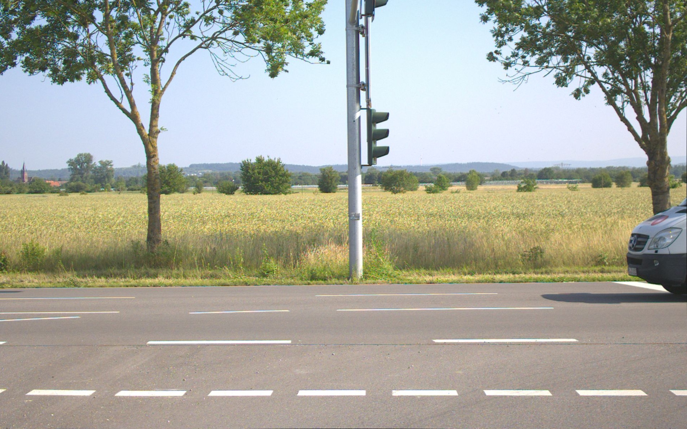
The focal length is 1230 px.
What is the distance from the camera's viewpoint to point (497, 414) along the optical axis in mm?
8507

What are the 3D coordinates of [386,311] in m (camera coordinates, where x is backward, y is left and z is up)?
(-16.92, -0.62, -1.39)

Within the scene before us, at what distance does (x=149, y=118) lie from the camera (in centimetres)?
3301

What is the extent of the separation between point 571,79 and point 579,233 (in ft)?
15.6

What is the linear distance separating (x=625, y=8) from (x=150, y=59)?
42.6 feet

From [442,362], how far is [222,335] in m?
3.27

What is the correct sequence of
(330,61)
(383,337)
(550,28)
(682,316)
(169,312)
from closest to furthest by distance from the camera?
(383,337)
(682,316)
(169,312)
(550,28)
(330,61)

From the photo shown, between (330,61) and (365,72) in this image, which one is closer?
(365,72)

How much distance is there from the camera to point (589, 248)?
33325 mm

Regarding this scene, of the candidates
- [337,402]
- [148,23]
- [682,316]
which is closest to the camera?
[337,402]

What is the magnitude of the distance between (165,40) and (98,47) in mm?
1857

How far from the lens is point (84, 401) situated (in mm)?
9167

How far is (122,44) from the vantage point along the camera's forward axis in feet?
106

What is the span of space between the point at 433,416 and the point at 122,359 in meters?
4.17

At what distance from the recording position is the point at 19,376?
10.2 metres

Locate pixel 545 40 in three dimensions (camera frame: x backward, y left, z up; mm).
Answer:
(-34584, -5749, 4770)

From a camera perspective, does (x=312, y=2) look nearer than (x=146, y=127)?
No

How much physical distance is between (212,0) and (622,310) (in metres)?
17.6

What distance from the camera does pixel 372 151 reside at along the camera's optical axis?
2509cm

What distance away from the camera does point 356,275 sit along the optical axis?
25.2m

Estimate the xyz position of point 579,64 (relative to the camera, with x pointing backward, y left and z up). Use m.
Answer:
(-38.36, -7.45, 4.54)

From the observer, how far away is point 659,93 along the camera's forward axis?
3382 centimetres
